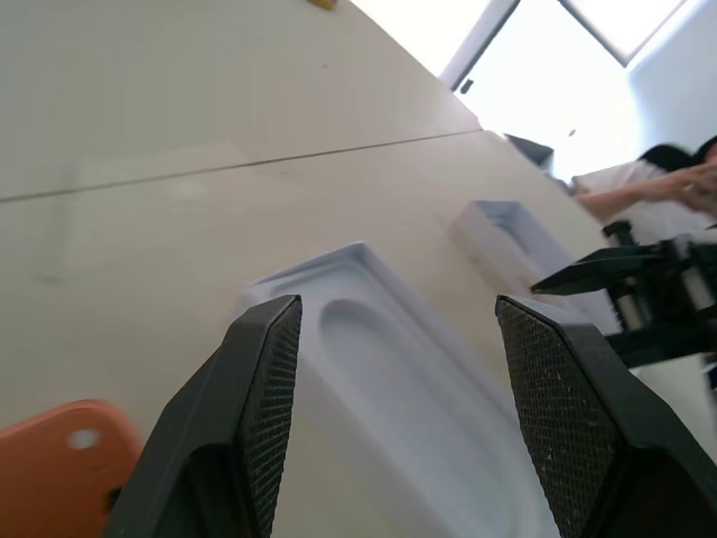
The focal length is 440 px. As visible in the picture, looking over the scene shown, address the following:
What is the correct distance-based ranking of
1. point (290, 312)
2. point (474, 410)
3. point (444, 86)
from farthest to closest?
point (444, 86) → point (474, 410) → point (290, 312)

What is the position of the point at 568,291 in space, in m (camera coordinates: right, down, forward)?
(0.106, 0.010, 0.225)

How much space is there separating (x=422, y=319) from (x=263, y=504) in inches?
7.60

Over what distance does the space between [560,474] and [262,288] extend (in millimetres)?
164

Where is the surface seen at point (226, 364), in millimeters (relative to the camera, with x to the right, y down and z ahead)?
(-21, 15, 70)

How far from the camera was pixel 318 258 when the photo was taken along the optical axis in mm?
240

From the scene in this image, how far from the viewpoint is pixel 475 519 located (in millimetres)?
195

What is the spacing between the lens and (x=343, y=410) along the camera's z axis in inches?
7.62

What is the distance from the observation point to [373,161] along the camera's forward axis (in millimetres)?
399

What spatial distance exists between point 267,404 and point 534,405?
5.0cm

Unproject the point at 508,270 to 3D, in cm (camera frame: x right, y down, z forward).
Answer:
(12.4, -0.1, 37.2)

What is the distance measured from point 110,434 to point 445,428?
0.153 m

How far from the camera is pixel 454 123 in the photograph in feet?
2.110

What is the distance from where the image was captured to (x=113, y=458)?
4.86 inches

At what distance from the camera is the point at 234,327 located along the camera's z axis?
7.9 centimetres

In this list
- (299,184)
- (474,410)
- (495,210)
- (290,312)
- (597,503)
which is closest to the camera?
(597,503)

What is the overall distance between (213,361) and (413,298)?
19.3 centimetres

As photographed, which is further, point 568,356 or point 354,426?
point 354,426

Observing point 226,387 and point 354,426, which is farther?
point 354,426

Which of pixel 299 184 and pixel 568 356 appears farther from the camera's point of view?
pixel 299 184

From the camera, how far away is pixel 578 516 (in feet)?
0.218

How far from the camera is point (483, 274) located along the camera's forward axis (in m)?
0.365
